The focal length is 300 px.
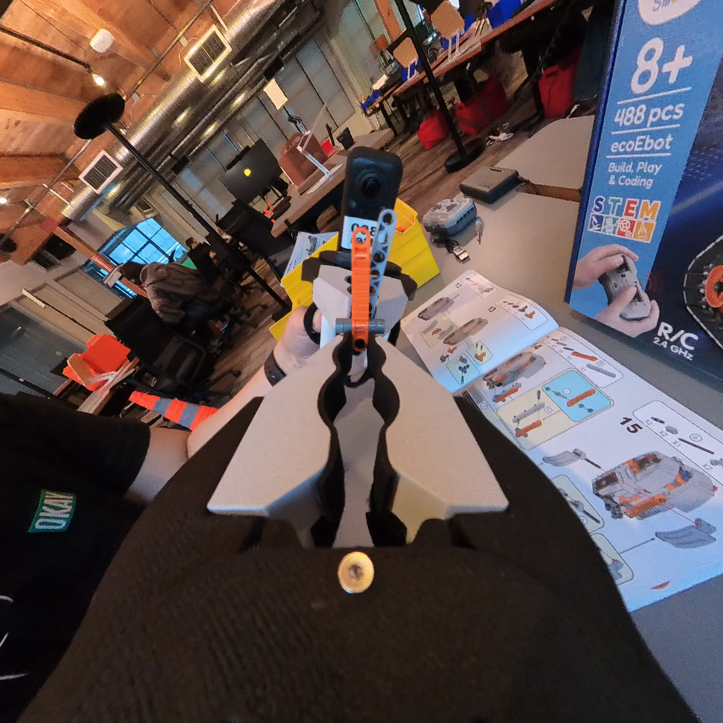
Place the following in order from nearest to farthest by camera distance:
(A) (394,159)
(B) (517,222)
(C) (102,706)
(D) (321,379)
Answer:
(C) (102,706)
(D) (321,379)
(A) (394,159)
(B) (517,222)

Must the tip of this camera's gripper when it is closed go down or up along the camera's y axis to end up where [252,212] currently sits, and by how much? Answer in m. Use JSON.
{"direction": "up", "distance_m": 0.842}

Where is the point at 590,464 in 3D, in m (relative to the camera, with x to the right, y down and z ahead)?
(0.153, 0.069, 0.203)

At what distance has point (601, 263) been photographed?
224 mm

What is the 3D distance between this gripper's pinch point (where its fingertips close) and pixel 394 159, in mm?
162

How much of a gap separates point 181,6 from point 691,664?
7.457m

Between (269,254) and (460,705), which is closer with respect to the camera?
(460,705)

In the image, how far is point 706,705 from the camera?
127 mm

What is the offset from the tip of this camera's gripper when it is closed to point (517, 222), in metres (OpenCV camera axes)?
(0.228, -0.189, 0.287)

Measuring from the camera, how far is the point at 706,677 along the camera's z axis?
13.1 cm

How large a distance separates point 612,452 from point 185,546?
0.246 meters

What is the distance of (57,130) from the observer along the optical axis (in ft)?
14.244

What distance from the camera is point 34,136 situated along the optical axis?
415.4cm

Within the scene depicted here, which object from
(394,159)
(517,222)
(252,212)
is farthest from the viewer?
(252,212)

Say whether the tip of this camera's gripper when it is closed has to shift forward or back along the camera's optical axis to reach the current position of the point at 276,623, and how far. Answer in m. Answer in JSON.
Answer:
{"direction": "back", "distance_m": 0.109}

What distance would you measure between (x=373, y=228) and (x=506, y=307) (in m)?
0.167

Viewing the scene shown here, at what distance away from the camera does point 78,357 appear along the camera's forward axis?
2.330 m

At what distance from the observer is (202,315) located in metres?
2.940

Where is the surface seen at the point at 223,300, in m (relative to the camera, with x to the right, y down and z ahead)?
(-1.397, -0.615, 3.069)

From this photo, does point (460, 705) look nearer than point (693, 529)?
Yes

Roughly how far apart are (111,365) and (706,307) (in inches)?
127.17

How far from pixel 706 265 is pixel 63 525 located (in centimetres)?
49.7

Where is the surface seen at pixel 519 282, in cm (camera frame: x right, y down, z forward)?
(18.6, -9.3, 35.8)

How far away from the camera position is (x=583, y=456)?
8.21 inches

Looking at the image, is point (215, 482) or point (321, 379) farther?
point (321, 379)

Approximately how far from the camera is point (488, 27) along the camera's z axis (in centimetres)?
235.3

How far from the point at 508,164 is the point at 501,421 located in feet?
1.858
